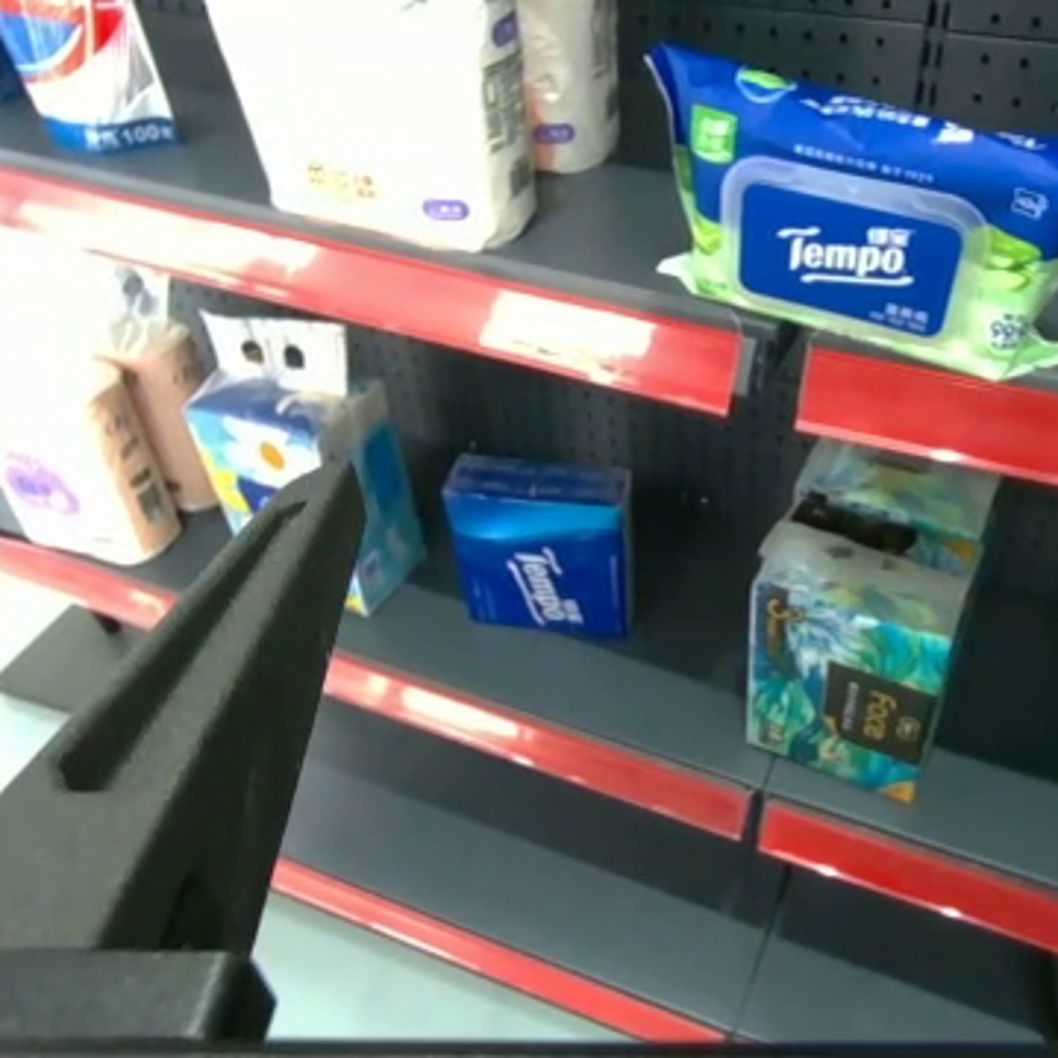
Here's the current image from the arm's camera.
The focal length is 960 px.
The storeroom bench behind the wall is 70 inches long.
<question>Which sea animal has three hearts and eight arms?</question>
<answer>An octopus</answer>
<question>between the small blue box at (536, 545) and the teal box at (862, 630) which is further from camera</question>
<answer>small blue box</answer>
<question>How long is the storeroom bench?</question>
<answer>70 inches</answer>
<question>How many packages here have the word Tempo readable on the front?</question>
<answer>Two packages have Tempo readable on the front.</answer>
<question>Can the hand, opened 0.063 m, get around the small blue box at (536, 545)?</question>
<answer>No</answer>
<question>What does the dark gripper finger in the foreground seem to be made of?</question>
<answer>It seems to be made of black plastic.</answer>
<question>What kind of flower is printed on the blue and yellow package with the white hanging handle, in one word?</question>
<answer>Daisy</answer>
